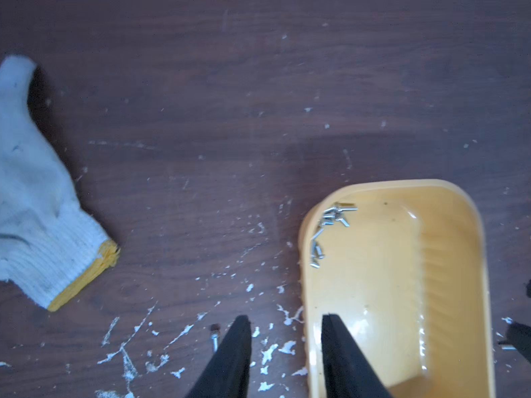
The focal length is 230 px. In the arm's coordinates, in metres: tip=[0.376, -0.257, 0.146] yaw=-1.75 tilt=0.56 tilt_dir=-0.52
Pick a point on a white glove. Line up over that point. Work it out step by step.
White glove: pixel (31, 240)
Spot straight below the gripper: (256, 259)
Error right in the picture ≈ -0.185 m
Error up in the picture ≈ 0.023 m
Picture right, in the arm's axes = (cos(yaw), sin(yaw)) = (cos(-1.75), sin(-1.75)) = (-0.178, -0.984)
Picture up, in the arm's axes = (-sin(yaw), cos(yaw)) = (0.984, -0.178)
Move = error right * picture right + error up * picture up = -0.185 * (-0.178, -0.984) + 0.023 * (0.984, -0.178) = (0.056, 0.178) m
New position = tip + move = (0.376, -0.257) + (0.056, 0.178) = (0.432, -0.079) m
Length of the move = sqrt(0.056^2 + 0.178^2) = 0.187 m
Already lined up (within 0.02 m)? 0.187 >= 0.02, so no
